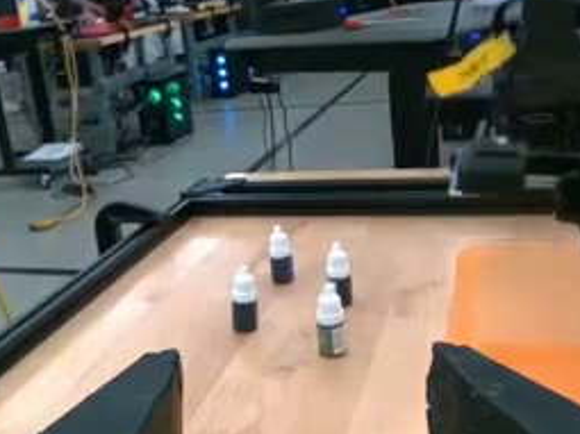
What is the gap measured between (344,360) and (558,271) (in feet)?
0.477

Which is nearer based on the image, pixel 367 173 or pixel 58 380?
pixel 58 380

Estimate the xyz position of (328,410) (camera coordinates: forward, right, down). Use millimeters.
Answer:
(437, 22, 115)

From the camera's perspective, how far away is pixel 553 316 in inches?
18.88

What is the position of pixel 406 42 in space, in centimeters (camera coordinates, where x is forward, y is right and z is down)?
(114.6, 17.4, -26.6)

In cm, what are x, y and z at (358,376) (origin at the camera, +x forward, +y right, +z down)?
(47.2, 4.2, 10.2)

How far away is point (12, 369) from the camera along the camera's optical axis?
1.679 ft

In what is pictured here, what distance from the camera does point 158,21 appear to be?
4.209m

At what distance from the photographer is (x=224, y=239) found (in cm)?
73.4

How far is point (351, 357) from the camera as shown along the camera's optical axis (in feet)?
1.623

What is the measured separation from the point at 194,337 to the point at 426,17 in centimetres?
98.3

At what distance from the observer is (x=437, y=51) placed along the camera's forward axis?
3.672ft

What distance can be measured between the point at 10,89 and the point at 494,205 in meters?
4.218

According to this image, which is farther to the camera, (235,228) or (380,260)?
(235,228)

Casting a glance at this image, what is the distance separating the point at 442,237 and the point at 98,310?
314mm

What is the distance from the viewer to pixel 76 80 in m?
3.875

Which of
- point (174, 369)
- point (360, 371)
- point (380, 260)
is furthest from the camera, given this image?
point (380, 260)

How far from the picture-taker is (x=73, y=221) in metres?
3.371

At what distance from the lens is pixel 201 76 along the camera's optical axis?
16.176 feet

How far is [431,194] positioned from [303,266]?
18.3 centimetres

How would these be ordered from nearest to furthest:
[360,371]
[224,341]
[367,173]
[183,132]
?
[360,371], [224,341], [367,173], [183,132]

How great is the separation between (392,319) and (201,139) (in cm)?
391.1
